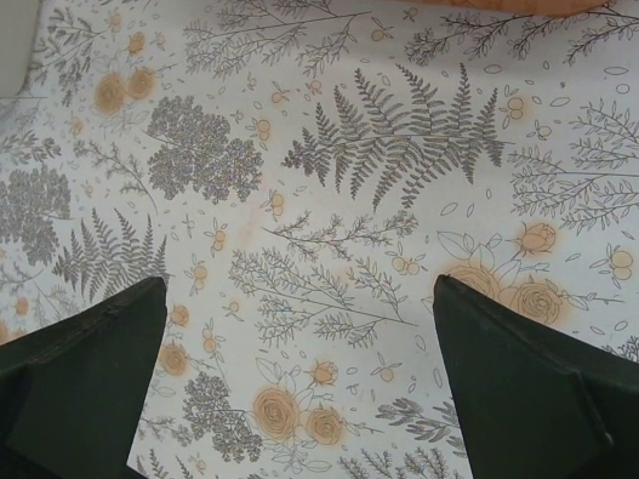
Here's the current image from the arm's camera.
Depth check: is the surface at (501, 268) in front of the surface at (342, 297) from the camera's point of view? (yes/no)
yes
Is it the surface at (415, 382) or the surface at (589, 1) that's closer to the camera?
the surface at (589, 1)
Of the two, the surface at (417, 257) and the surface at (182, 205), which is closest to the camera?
the surface at (417, 257)
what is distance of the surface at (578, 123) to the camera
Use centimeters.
28.0 centimetres
